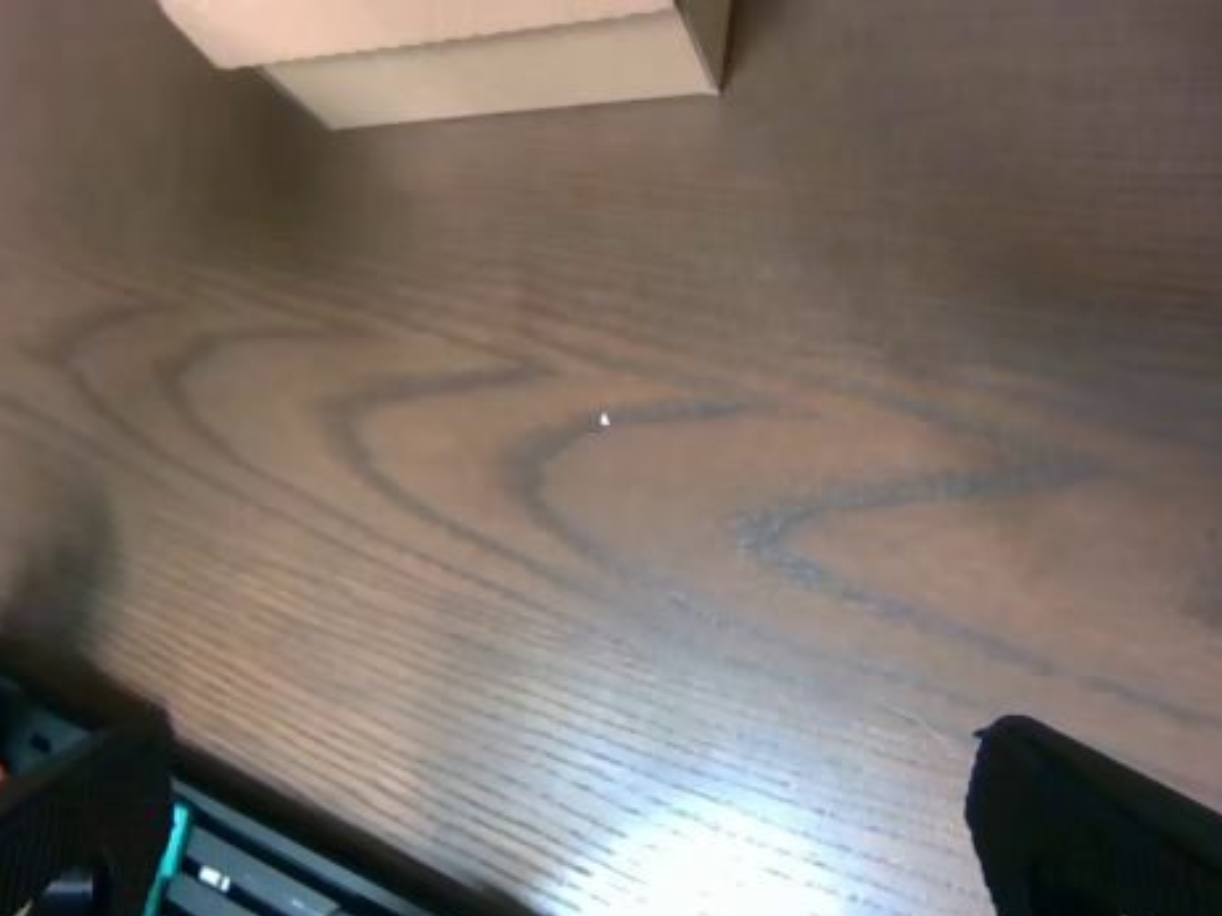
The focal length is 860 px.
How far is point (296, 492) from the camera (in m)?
0.389
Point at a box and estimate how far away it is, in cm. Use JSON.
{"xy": [384, 62], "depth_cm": 35.1}
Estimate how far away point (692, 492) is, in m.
0.316
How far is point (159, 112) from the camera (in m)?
0.470
